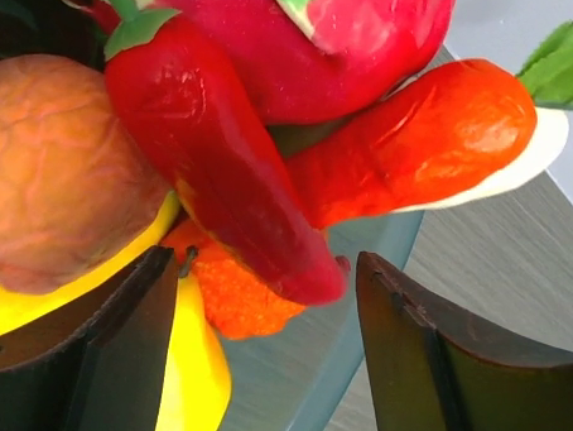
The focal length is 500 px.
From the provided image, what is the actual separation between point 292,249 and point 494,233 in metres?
0.29

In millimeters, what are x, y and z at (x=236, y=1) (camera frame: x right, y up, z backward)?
(-13, 54, -123)

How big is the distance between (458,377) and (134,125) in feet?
0.29

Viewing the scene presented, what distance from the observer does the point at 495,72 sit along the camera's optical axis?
0.499ft

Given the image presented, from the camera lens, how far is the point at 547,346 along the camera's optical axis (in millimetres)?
83

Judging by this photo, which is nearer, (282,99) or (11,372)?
(11,372)

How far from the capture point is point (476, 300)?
39.0 centimetres

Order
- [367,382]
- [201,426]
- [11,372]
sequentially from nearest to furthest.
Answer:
[11,372], [201,426], [367,382]

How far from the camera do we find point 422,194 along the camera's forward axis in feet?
0.54

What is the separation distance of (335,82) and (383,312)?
6.9 cm

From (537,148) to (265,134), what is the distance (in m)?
0.14

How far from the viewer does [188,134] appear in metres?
0.12

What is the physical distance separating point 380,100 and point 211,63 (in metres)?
0.07

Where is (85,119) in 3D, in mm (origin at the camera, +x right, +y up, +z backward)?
(-51, 24, -124)

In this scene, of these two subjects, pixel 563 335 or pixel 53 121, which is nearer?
pixel 53 121

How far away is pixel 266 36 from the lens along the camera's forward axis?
5.10 inches

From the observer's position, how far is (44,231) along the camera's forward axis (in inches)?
4.88

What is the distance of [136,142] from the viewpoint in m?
0.12

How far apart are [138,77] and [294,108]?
5.6 cm

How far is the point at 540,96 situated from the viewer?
0.517ft

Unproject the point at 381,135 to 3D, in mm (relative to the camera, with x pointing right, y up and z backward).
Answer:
(30, 25, -158)

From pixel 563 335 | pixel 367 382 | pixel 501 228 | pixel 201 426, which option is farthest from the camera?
pixel 563 335

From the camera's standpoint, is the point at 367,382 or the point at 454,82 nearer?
the point at 454,82
